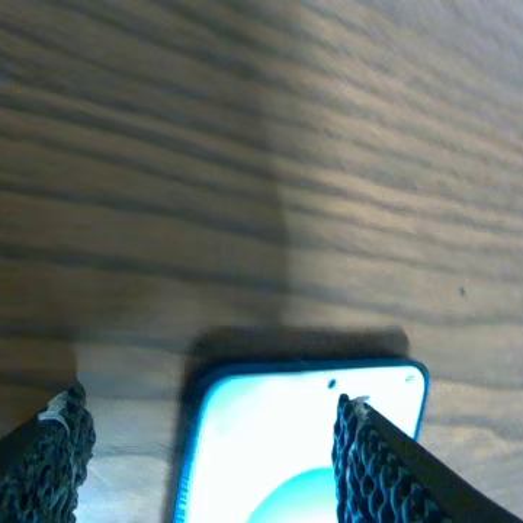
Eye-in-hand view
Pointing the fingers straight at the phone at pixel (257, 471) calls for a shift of 1.2 cm right and 2.3 cm down.
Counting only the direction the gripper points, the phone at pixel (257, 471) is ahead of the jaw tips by 0.9 cm.
